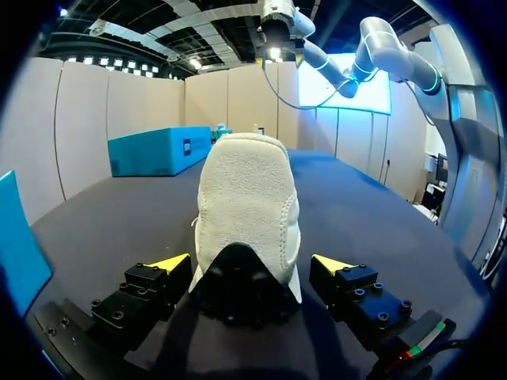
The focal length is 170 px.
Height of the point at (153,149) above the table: 83mm.
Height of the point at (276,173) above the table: 107mm.
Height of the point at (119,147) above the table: 105mm.
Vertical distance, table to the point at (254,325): 0mm.
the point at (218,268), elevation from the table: 68mm.
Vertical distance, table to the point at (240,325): 0mm.
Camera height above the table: 128mm.
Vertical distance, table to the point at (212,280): 59mm.
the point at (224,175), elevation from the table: 106mm.
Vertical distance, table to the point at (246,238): 79mm.
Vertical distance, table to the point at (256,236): 79mm.
